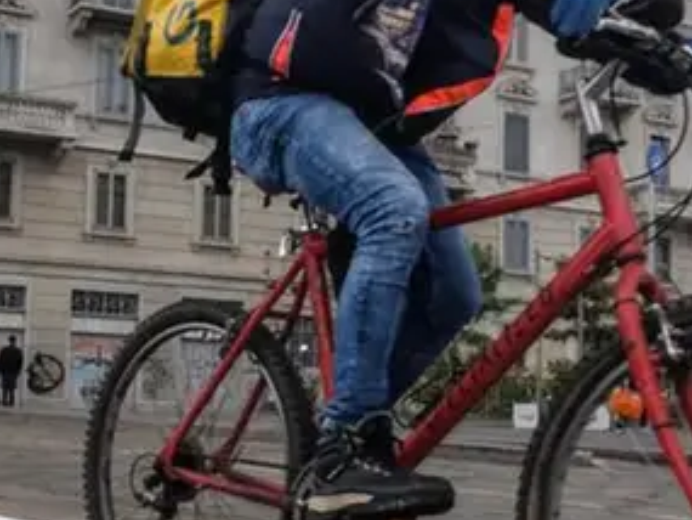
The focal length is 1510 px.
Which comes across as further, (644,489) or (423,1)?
(423,1)

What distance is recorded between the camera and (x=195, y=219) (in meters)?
38.4

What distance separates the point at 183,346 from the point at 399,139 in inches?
36.4

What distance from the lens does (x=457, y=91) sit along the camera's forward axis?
3.62m

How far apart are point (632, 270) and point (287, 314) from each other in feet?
3.95

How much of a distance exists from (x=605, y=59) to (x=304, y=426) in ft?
3.99

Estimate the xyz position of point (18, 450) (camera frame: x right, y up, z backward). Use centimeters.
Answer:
(-285, -167, -1305)

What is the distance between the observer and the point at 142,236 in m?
37.6

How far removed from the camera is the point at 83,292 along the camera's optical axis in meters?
36.6

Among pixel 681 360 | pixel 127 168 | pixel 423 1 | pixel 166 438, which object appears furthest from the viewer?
pixel 127 168

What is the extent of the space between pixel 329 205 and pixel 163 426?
103 cm

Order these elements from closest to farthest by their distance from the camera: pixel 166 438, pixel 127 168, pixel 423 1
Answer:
pixel 423 1, pixel 166 438, pixel 127 168

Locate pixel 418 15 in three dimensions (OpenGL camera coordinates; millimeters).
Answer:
(167, 564, -3526)

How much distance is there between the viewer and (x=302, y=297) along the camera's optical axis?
3909 millimetres

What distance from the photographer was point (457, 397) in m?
3.41

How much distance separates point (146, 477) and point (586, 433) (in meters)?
1.63

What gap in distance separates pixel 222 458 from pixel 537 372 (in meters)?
4.07

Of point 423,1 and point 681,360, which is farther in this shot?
point 423,1

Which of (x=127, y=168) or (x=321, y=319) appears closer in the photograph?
(x=321, y=319)

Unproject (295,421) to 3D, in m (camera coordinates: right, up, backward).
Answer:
(-0.13, -0.39, -3.73)

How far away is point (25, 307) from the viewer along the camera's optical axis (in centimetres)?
3584

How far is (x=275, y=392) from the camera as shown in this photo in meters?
3.84

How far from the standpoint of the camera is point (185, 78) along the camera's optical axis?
374cm
